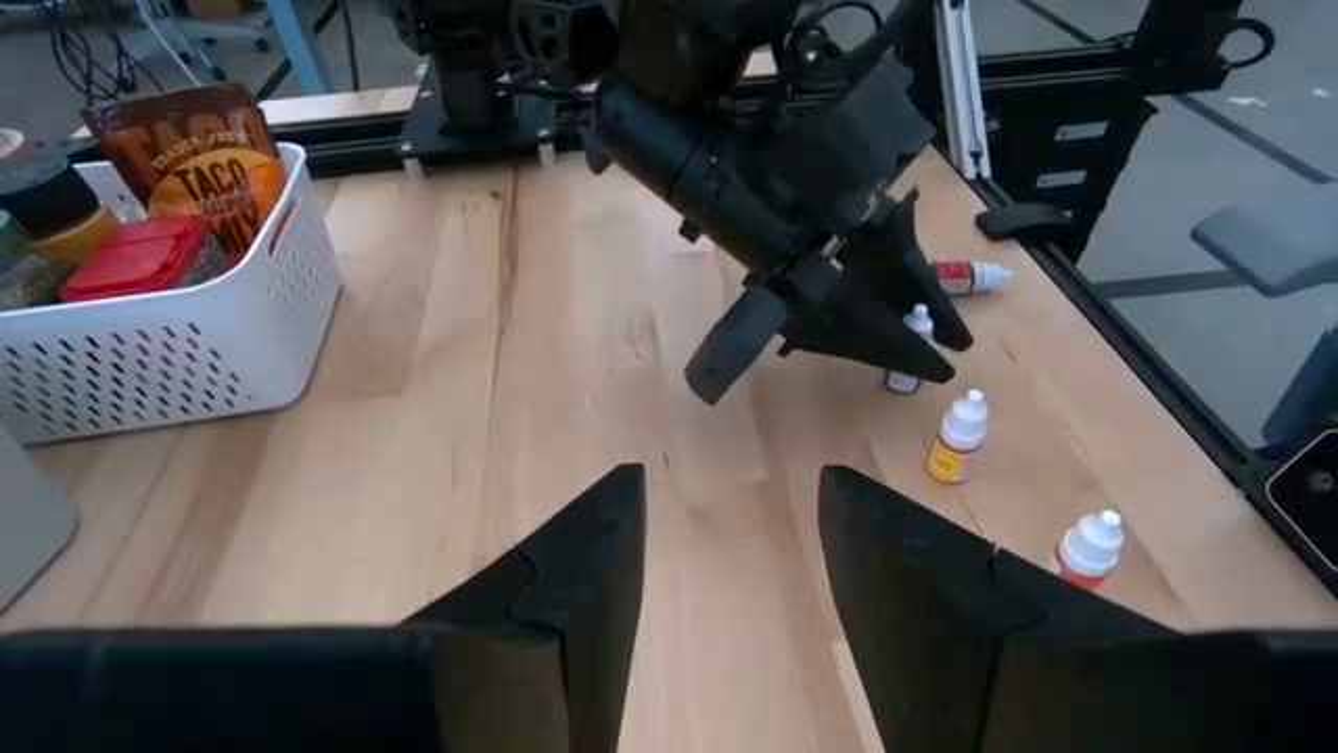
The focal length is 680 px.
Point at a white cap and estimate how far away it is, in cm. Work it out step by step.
Position in the image: (1094, 540)
Edges: (1092, 515), (1092, 576)
Span in the image = 576 - 515 = 61 px
Physical span ≈ 2.3 cm
Depth = focal length × physical span / span in the image = 680 × 2.3 / 61 = 25.6 cm
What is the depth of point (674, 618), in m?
0.27
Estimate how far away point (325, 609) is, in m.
0.28
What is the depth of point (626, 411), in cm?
34.8
